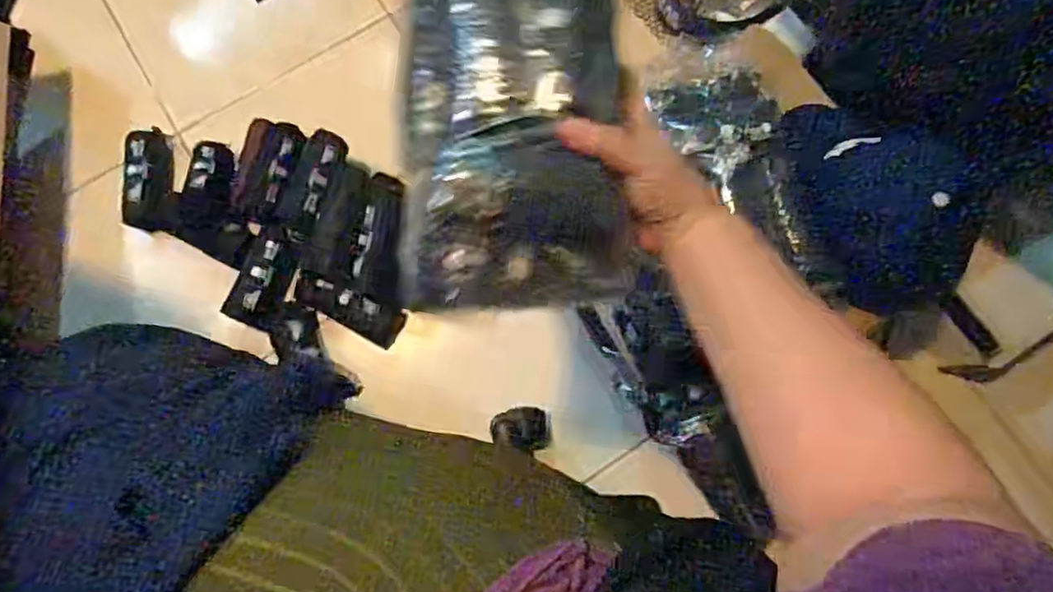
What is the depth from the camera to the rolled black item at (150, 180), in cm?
99.2
